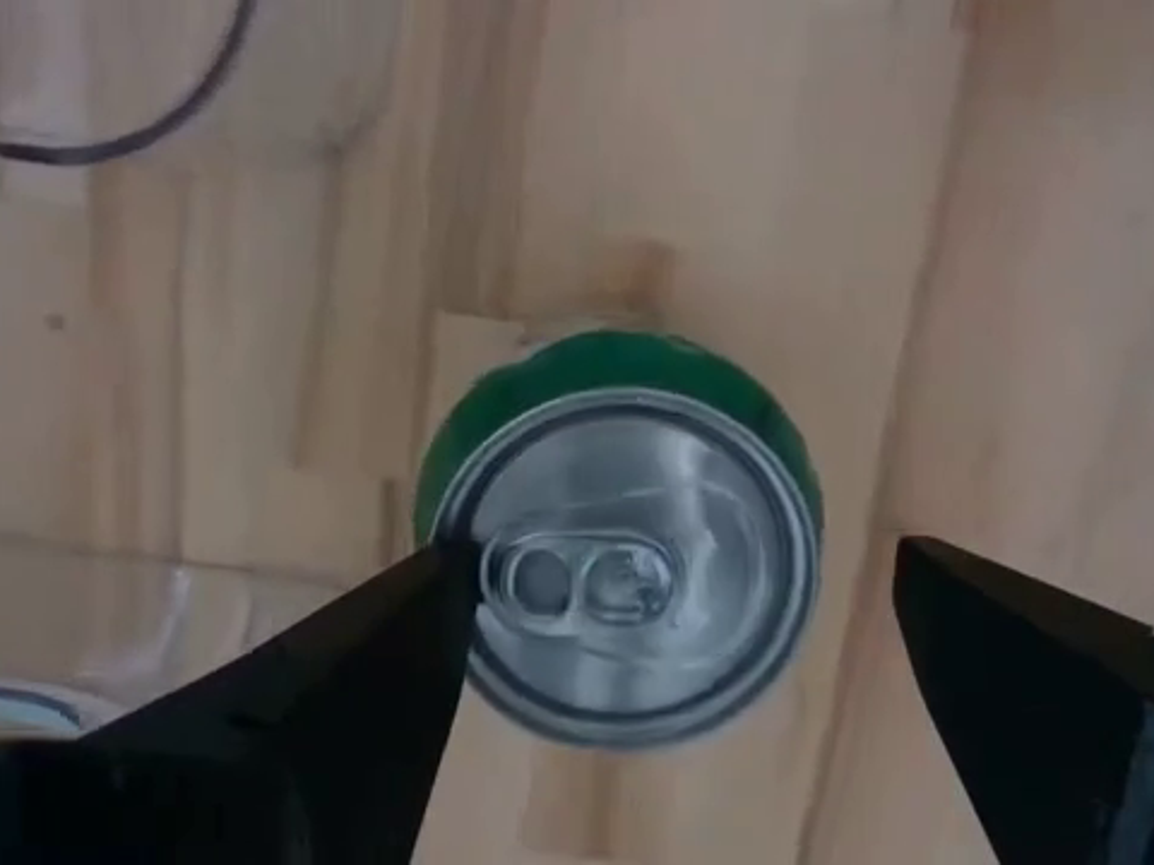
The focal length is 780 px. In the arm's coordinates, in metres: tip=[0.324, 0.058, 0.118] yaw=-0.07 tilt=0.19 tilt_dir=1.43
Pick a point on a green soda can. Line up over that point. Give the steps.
Green soda can: at (616, 467)
Where the gripper would land: (675, 573)
Error right in the picture: about -0.008 m
Error up in the picture: about 0.015 m
Picture right, in the arm's axes = (cos(yaw), sin(yaw)) = (cos(-0.07), sin(-0.07)) = (0.998, -0.070)
Picture up, in the arm's axes = (-sin(yaw), cos(yaw)) = (0.070, 0.998)
Move = error right * picture right + error up * picture up = -0.008 * (0.998, -0.070) + 0.015 * (0.070, 0.998) = (-0.007, 0.016) m
New position = tip + move = (0.324, 0.058) + (-0.007, 0.016) = (0.317, 0.074) m
Distance to move = sqrt((-0.007)^2 + 0.016^2) = 0.017 m
Lined up to begin with (within 0.02 m)? 0.017 < 0.02, so yes
